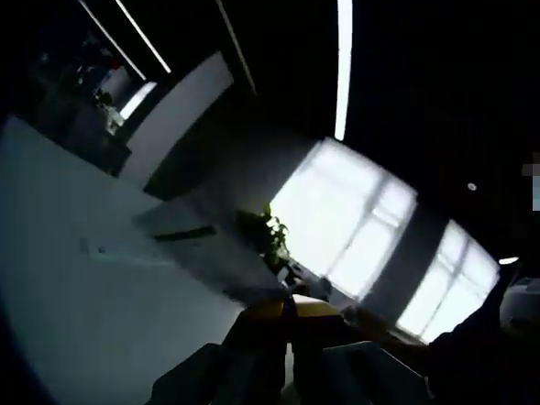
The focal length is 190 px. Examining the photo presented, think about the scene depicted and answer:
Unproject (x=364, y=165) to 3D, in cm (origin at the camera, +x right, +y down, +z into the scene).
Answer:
(133.6, -54.7, 251.5)

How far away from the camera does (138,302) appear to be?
27.4 cm

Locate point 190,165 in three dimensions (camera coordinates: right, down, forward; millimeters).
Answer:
(-1252, -592, 2842)

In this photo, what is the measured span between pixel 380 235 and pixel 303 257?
1.039 m

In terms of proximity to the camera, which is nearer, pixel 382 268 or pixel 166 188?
pixel 382 268

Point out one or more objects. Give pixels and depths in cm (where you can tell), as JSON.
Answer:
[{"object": "potted plant", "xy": [269, 235], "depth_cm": 106.0}, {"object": "dark sleeve", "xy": [479, 355]}]

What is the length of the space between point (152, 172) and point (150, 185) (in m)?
0.406

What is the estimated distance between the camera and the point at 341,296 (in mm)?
1983

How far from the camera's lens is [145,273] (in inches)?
14.78

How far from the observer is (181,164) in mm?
2855

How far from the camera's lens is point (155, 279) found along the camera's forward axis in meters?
0.388

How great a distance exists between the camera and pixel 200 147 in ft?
9.518

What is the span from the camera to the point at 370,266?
2.075 meters

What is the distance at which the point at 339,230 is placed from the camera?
7.585ft

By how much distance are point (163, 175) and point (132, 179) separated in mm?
666

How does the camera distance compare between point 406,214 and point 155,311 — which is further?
point 406,214

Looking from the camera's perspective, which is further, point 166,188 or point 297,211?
point 166,188

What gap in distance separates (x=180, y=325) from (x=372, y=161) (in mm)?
2886
